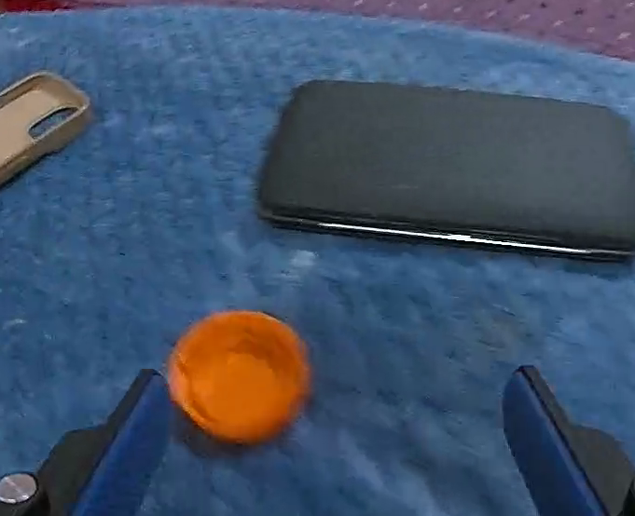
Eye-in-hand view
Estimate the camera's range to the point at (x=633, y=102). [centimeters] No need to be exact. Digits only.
24
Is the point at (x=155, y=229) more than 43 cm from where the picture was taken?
No.
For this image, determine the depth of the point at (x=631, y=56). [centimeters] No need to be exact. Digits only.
70
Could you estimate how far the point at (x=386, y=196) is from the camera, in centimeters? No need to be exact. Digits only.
21
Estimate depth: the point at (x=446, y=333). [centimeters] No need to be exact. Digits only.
18
